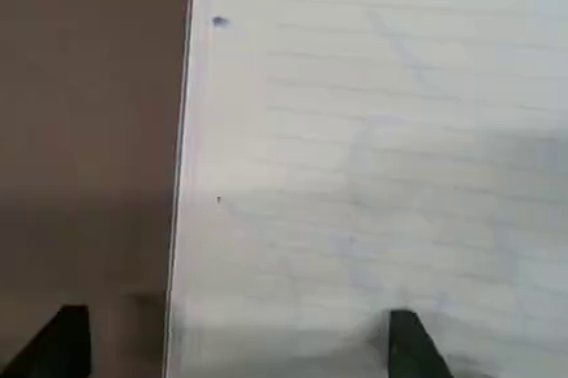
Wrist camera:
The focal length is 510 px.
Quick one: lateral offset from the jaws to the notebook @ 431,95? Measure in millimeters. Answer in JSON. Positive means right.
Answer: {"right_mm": 54}
